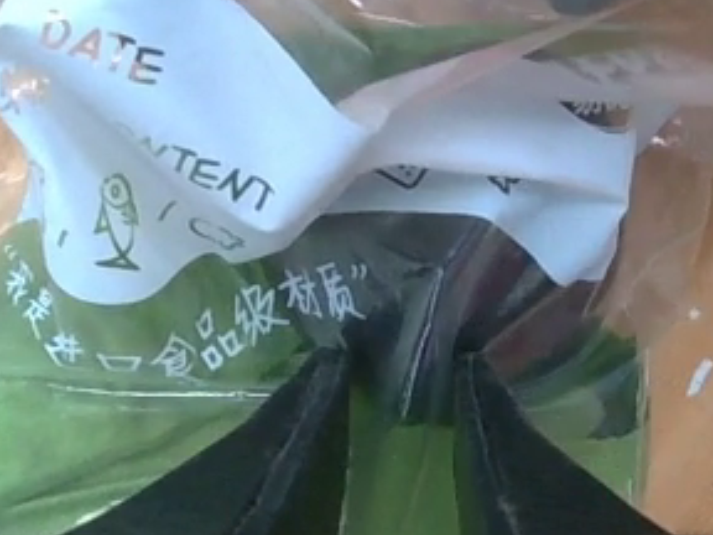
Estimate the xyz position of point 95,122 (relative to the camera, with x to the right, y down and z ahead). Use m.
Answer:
(-0.031, -0.018, 0.120)

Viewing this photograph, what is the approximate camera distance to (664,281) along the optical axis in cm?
19.1

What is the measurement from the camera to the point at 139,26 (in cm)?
10.8

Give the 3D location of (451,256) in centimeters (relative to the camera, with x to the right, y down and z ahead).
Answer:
(1.3, -0.2, 13.3)

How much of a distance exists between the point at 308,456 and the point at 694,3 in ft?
0.233

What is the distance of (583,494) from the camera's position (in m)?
0.088

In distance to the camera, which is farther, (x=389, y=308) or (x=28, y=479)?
(x=28, y=479)

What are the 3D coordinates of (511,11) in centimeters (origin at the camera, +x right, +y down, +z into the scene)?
(1.8, -3.0, 11.0)

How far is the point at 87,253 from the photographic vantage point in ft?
0.450

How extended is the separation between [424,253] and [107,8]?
0.173 feet

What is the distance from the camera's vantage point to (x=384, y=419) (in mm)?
149

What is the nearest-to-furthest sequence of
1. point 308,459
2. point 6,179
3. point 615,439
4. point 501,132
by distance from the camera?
point 308,459 → point 501,132 → point 615,439 → point 6,179

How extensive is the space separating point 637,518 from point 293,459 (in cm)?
3.5

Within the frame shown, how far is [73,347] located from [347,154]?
9.1 centimetres

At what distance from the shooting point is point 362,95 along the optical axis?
11.2 cm

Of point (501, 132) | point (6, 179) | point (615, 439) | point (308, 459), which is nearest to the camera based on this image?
point (308, 459)

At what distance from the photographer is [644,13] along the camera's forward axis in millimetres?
114

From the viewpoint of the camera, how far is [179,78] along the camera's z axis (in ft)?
0.359

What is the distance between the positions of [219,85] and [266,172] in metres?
0.011

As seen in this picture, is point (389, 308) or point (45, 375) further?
point (45, 375)

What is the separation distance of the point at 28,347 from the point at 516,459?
123mm

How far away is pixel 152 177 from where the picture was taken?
12.6 centimetres
